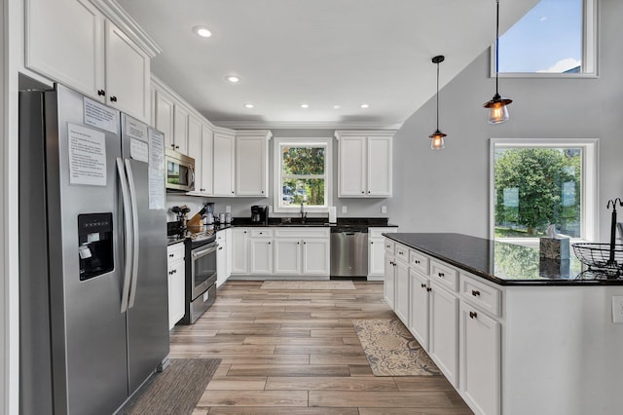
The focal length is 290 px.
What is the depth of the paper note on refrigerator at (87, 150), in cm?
138.5
